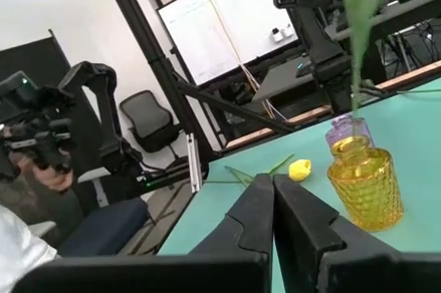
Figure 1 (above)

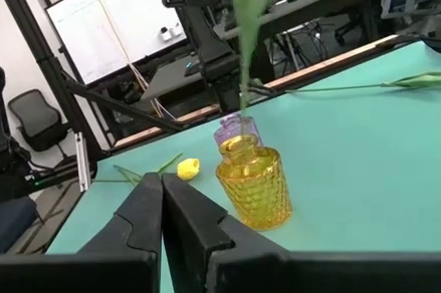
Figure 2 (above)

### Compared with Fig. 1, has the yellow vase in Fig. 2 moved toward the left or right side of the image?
left

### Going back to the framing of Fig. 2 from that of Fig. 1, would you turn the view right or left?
right

